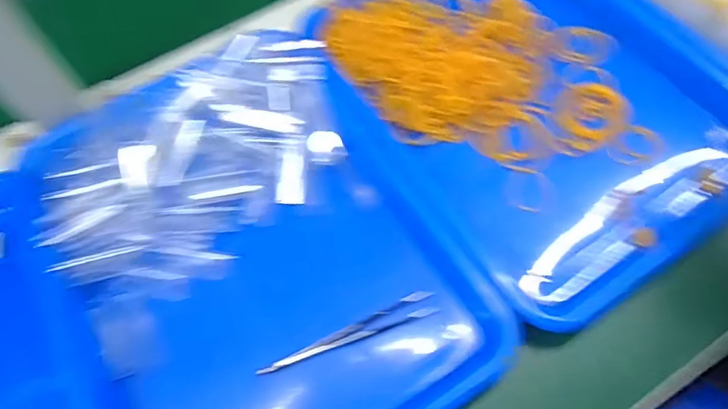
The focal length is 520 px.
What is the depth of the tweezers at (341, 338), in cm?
33.5
